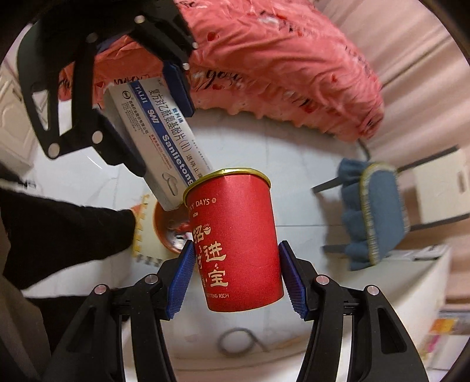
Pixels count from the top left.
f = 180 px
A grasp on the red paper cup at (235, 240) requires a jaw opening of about 4.9cm.
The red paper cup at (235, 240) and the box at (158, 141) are 9.0cm apart.
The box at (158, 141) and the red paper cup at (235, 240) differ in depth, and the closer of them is the red paper cup.
